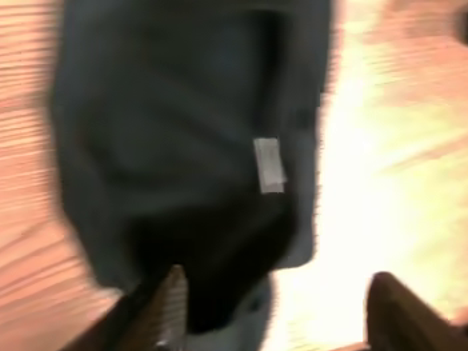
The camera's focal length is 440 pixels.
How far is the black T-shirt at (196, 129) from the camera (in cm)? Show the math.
True size ≈ 17.3 cm
Edges: (51, 117), (315, 139)
Apparent size = √((315 - 51)² + (139 - 117)²) = 265 px
Depth = focal length × true size / apparent size = 440 × 17.3 / 265 = 28.7 cm
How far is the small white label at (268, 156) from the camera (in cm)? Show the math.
True size ≈ 3.9 cm
Edges: (266, 137), (274, 193)
Apparent size = √((274 - 266)² + (193 - 137)²) = 57 px
Depth = focal length × true size / apparent size = 440 × 3.9 / 57 = 30.1 cm
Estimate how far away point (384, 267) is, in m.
0.36
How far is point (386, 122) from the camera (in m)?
0.31
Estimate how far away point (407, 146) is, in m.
0.32
